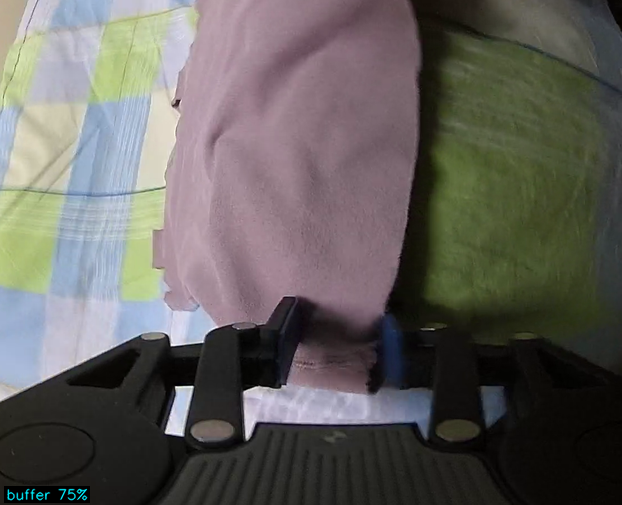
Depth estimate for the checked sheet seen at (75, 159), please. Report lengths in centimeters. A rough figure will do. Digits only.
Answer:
65
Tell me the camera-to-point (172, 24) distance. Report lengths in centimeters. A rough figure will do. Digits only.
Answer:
65
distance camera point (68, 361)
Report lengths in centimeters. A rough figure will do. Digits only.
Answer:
58
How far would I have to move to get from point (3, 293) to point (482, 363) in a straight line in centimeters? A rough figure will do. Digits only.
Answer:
76
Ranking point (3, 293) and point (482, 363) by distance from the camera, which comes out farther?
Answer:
point (3, 293)
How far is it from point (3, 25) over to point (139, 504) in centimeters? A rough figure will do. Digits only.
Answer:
146
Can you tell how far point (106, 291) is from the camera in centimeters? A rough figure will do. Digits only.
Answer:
61
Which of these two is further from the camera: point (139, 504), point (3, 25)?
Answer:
point (3, 25)
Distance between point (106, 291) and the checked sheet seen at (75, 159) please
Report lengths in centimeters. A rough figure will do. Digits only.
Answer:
25
